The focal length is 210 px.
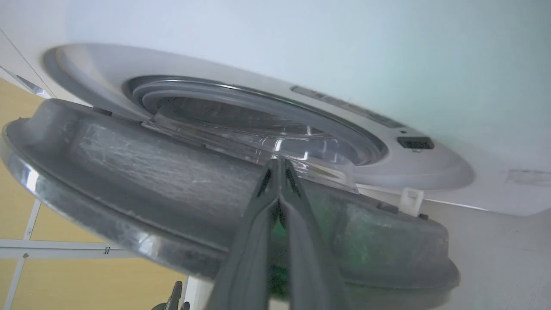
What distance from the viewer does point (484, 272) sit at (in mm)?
428

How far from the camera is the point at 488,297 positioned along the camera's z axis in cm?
41.2

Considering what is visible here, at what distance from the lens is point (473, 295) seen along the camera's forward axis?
1.410 feet

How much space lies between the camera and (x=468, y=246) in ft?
1.508
